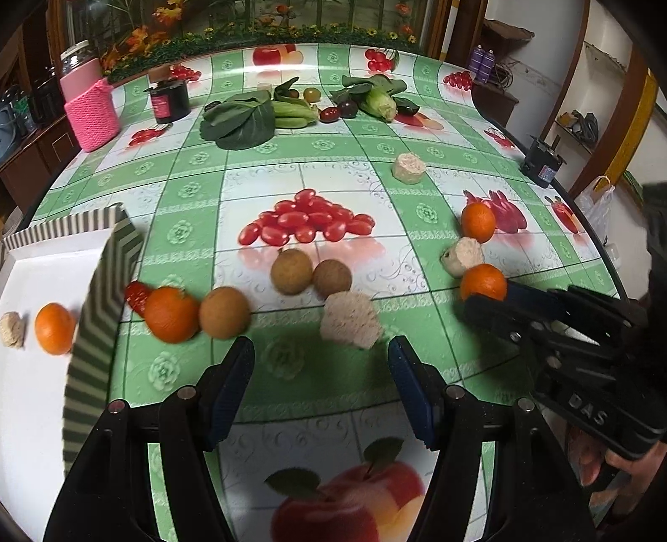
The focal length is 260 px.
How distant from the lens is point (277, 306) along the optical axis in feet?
0.47

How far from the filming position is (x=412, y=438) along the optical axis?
0.357ft

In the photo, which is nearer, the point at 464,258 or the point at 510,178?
the point at 464,258

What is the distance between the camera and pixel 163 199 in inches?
7.16

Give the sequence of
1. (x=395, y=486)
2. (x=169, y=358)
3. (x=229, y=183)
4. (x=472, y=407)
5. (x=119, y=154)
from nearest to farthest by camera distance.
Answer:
(x=472, y=407), (x=395, y=486), (x=169, y=358), (x=229, y=183), (x=119, y=154)

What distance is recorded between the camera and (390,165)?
23.8 cm

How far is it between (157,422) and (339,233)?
15.4 centimetres

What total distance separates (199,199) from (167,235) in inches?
1.63

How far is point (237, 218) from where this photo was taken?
0.18 m

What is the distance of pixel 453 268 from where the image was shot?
0.542 feet

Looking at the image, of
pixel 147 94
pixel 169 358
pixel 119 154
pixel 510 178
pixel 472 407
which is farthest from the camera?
pixel 147 94

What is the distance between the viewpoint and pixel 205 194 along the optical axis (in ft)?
0.62

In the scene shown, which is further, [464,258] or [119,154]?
[119,154]

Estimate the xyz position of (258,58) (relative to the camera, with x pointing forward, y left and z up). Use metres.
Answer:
(0.335, 0.127, 0.383)

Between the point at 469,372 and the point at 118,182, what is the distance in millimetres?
351

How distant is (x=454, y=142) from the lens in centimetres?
30.3

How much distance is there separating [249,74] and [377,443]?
0.53 m

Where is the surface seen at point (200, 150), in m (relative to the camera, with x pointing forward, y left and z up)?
(0.226, 0.138, 0.128)

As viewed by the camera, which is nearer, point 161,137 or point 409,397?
point 409,397

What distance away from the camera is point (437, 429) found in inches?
2.54

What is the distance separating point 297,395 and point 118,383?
0.11m

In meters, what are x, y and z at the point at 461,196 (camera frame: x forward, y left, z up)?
(0.228, -0.127, 0.073)

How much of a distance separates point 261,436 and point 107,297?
11.5cm
